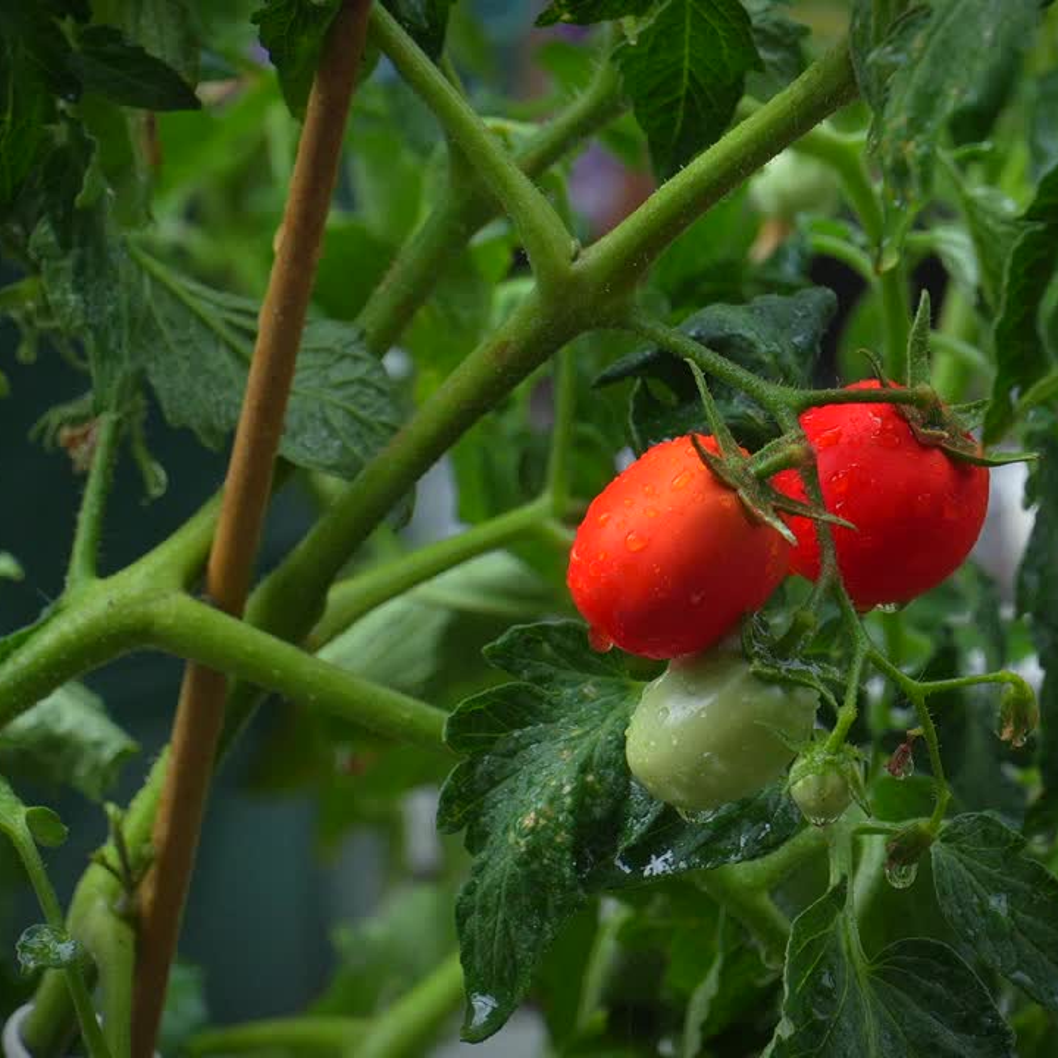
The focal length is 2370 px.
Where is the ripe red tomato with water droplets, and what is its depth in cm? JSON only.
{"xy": [886, 503], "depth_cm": 52.2}
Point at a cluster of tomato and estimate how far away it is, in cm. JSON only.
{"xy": [732, 567], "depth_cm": 49.9}
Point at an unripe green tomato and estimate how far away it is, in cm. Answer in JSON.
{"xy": [713, 731], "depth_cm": 50.4}
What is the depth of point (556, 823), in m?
0.542
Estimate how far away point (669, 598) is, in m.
0.501
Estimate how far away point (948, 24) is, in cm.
51.1
